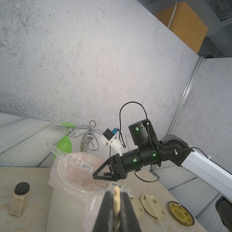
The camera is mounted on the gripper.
the bin at (x=66, y=209) sideways correction: 0.124 metres to the left
TCP vertical move in camera frame for the bin at (x=66, y=209): Down
end effector to the bin at (x=66, y=209) axial: 0.154 metres
